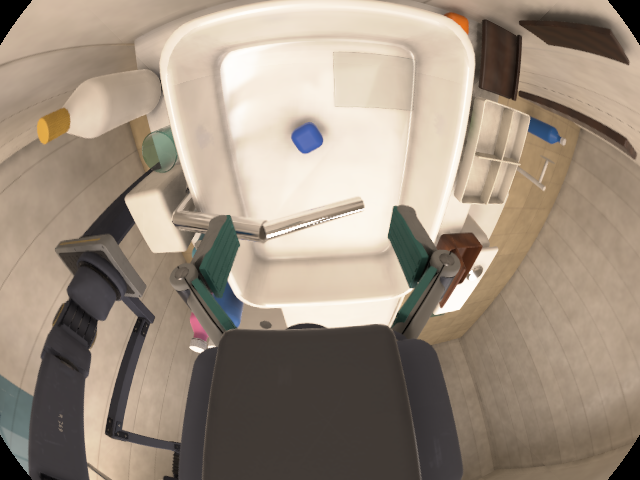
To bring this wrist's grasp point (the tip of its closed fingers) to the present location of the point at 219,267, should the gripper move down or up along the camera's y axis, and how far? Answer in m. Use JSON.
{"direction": "down", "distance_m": 0.024}

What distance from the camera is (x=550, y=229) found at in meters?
1.506

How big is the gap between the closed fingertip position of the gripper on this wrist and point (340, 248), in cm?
35.9

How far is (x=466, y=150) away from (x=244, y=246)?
451mm

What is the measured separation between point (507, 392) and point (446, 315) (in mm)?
1601

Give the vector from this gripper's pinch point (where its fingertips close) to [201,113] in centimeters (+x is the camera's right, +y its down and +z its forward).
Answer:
(-15.1, -15.7, 10.0)

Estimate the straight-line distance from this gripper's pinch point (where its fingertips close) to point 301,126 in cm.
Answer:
22.7

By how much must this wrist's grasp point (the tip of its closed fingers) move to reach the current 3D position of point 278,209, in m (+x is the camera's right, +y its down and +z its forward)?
(-0.073, -0.048, 0.282)

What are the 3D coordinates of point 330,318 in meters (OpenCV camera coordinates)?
(0.038, 0.285, 0.786)

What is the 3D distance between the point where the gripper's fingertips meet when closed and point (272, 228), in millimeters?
103

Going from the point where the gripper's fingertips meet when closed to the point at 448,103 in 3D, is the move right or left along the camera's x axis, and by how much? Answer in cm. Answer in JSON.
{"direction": "right", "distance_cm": 16.7}

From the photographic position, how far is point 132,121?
2.955 ft

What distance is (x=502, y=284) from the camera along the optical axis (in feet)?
7.369

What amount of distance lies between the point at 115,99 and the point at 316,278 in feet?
1.547

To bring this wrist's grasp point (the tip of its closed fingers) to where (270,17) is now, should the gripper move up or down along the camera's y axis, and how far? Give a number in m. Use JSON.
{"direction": "up", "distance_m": 0.212}

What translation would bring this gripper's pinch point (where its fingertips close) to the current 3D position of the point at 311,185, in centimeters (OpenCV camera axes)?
(-1.0, -8.7, 25.3)

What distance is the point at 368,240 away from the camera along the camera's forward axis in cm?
48.0

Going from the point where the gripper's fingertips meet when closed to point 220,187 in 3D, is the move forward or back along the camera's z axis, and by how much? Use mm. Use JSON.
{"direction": "forward", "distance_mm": 180}

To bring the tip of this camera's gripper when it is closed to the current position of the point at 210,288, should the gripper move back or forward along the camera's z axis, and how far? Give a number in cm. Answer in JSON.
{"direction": "back", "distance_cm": 3.2}

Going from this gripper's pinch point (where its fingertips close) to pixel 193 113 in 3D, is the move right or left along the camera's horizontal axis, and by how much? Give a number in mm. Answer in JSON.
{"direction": "left", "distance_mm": 152}
